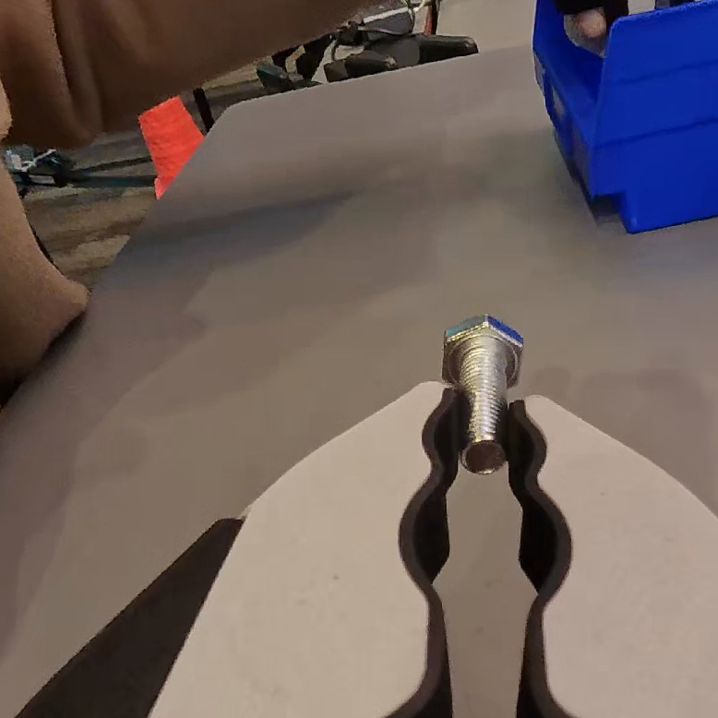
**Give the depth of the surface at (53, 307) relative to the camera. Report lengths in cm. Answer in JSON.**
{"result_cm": 41.8}

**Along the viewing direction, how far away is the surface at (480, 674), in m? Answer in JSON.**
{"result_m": 0.196}

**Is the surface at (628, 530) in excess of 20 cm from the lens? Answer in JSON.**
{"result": false}

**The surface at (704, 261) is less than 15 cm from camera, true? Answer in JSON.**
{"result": false}

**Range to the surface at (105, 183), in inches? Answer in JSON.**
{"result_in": 134.6}

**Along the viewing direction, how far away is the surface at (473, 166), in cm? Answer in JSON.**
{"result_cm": 49.7}

